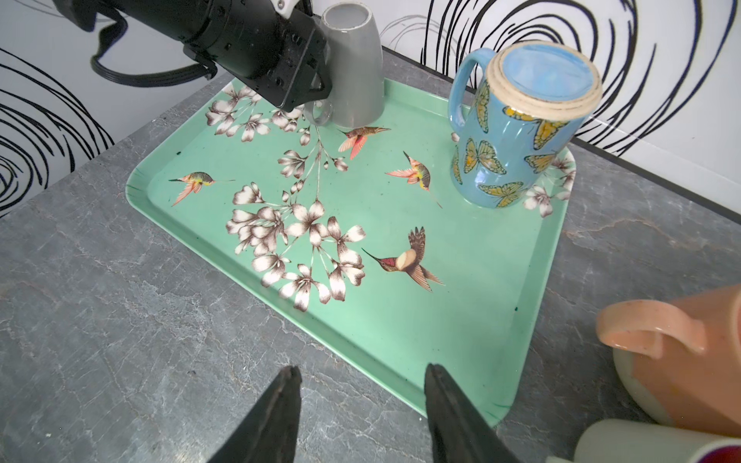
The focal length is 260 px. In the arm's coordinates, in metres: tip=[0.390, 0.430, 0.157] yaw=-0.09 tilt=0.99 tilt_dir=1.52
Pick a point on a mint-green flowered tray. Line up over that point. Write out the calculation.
Mint-green flowered tray: pixel (400, 320)
Where the gripper would land: (370, 384)
Gap right in the image ≈ 0.028 m
Gap up in the image ≈ 0.046 m
Image right, in the arm's axes = (cos(yaw), sin(yaw)) = (cos(-0.09), sin(-0.09)) = (0.996, -0.090)
Image up, in the arm's axes = (-sin(yaw), cos(yaw)) = (0.090, 0.996)
Move = gap right × image right + gap up × image up = 0.028 × (0.996, -0.090) + 0.046 × (0.090, 0.996) = (0.032, 0.043) m
Goal = tip + move = (0.390, 0.430) + (0.032, 0.043) = (0.422, 0.473) m
Length of the move = √(0.032² + 0.043²) = 0.054 m
Lined up before the move (within 0.02 m)? 0.054 ≥ 0.02, so no
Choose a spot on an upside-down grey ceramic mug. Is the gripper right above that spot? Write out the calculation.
Upside-down grey ceramic mug: pixel (355, 76)
Where the gripper would land: (370, 384)
Gap right in the image ≈ -0.008 m
Gap up in the image ≈ 0.277 m
Image right, in the arm's axes = (cos(yaw), sin(yaw)) = (cos(-0.09), sin(-0.09)) = (0.996, -0.090)
Image up, in the arm's axes = (-sin(yaw), cos(yaw)) = (0.090, 0.996)
Move = gap right × image right + gap up × image up = -0.008 × (0.996, -0.090) + 0.277 × (0.090, 0.996) = (0.017, 0.277) m
Goal = tip + move = (0.390, 0.430) + (0.017, 0.277) = (0.407, 0.707) m
Length of the move = √(0.017² + 0.277²) = 0.278 m
Lined up (within 0.02 m)? 0.278 ≥ 0.02, so no
